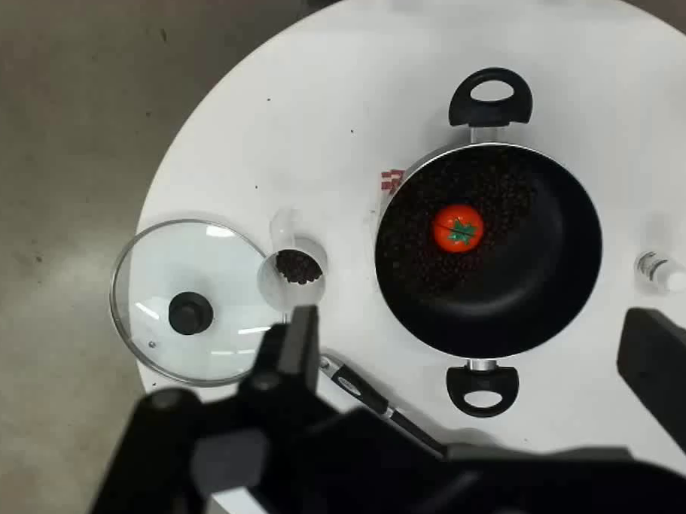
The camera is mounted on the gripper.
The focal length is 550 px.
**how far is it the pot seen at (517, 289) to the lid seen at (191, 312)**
417 millimeters

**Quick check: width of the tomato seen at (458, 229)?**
64 millimeters

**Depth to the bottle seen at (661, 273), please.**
631 millimeters

